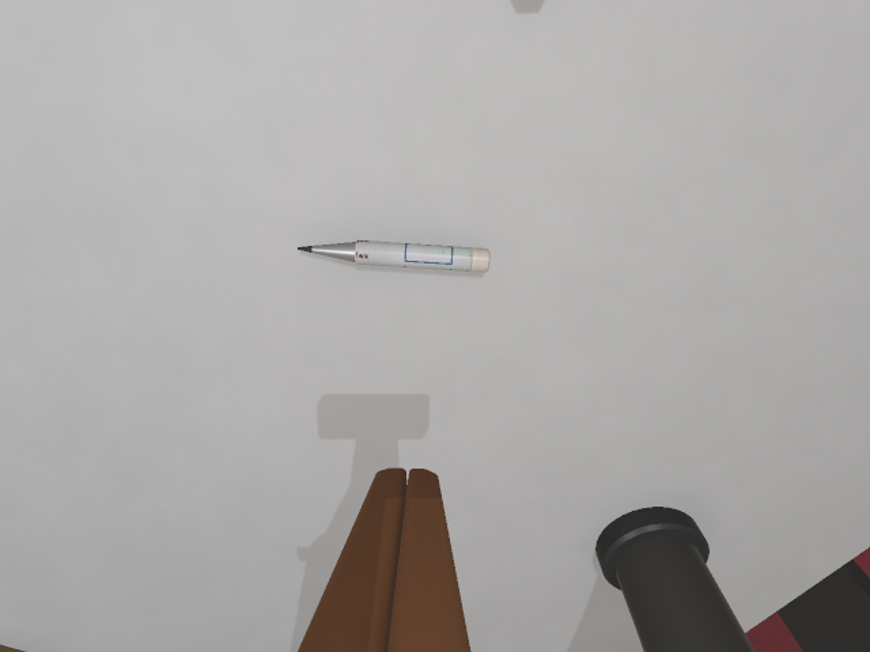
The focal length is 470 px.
How far is the spot at (672,389) from the end effector fingertips?
Answer: Approximately 29.5 cm.
Please say whether the marker at (407,256) lies to the right of the robot's hand. Write 1 for yes and 0 for no.
Answer: 0
I need to know whether the spot at (29,477) is less than 20 cm from the hand's fingertips. Write 1 for yes and 0 for no.
Answer: 0
State whether the spot at (719,173) appears left or right of the gripper.
Answer: Confirmed: right.
distance from camera to the marker at (407,256)?
Answer: That's 28.3 cm.
